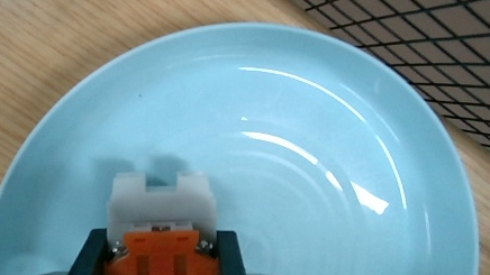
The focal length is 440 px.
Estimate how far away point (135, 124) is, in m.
0.160
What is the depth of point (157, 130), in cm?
16.2
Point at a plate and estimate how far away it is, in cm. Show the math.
Position in the image: (339, 184)
Edge pixels: (23, 146), (474, 212)
Size in the image = sqrt((474 - 23)**2 + (212 - 146)**2) = 456 px
True size ~ 16.7 cm
Distance from the camera = focal length * true size / size in the image = 440 * 16.7 / 456 = 16.1 cm
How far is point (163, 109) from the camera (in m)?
0.161
